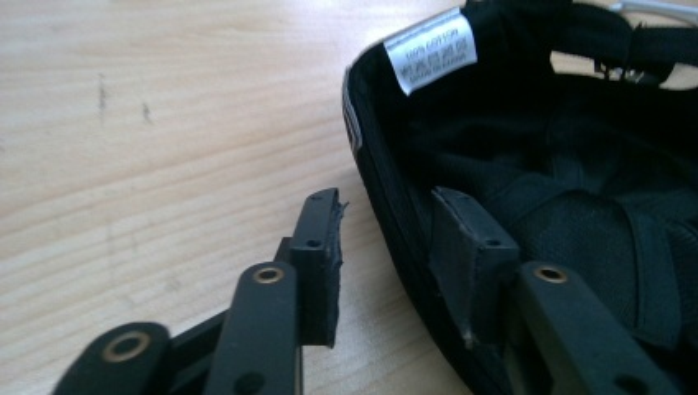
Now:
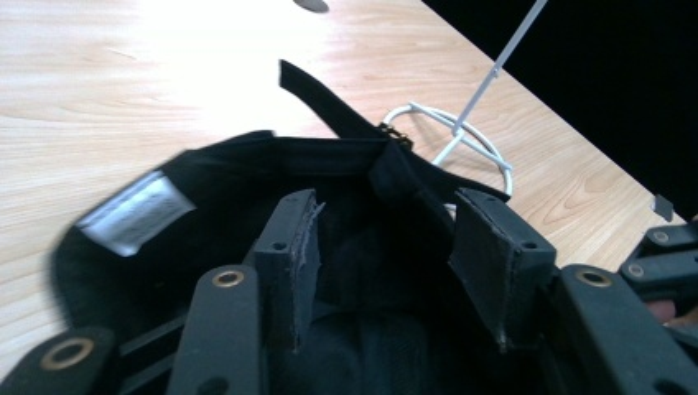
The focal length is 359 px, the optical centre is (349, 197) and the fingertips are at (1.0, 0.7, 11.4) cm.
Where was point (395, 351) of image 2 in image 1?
[677, 240]
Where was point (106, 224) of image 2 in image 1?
[402, 52]
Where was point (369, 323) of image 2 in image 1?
[634, 205]
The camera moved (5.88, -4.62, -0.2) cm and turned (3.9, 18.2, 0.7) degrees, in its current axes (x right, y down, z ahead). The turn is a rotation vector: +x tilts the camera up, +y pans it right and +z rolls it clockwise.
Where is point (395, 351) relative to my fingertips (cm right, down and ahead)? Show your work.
Match in image 1: (677, 240)
Lens distortion: small
With the camera's turn undone = (677, 240) rotated by (-3.9, -18.2, -0.7) degrees = (513, 252)
Parallax in x = 513 − 395 = 118 px
Pixels from centre = 513 − 349 = 164 px
Depth = (focal length × move right − pixels from centre × move ahead) ÷ parallax = (359 × 5.88 − 164 × (-0.2)) ÷ 118 = (2110.92 − (-32.8)) ÷ 118 = 2143.72 ÷ 118 = 18.2 cm
Right of the camera = (x − centre x) × depth ÷ focal length = (395 − 349) × 18.2 ÷ 359 = 2.3 cm
Down from the camera = (y − centre y) × depth ÷ focal length = (351 − 197) × 18.2 ÷ 359 = 7.8 cm
Offset = (right, down, depth) − fingertips = (2.3, 7.8, 18.2) − (1.0, 0.7, 11.4) = (1.3, 7.1, 6.8) cm
Between the fingers? no
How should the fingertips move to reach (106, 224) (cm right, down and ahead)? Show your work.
Match in image 1: (402, 52)
Lens distortion: small
With the camera's turn undone = (402, 52) rotated by (-3.9, -18.2, -0.7) degrees = (285, 79)
Parallax in x = 285 − 106 = 179 px
Pixels from centre = 285 − 349 = -64 px
Depth = (focal length × move right − pixels from centre × move ahead) ÷ parallax = (359 × 5.88 − (-64) × (-0.2)) ÷ 179 = (2110.92 − 12.8) ÷ 179 = 2098.12 ÷ 179 = 11.7 cm
Right of the camera = (x − centre x) × depth ÷ focal length = (106 − 349) × 11.7 ÷ 359 = -7.9 cm
Down from the camera = (y − centre y) × depth ÷ focal length = (224 − 197) × 11.7 ÷ 359 = 0.9 cm
Offset = (right, down, depth) − fingertips = (-7.9, 0.9, 11.7) − (1.0, 0.7, 11.4) = (-8.9, 0.2, 0.3) cm
Between the fingers? no
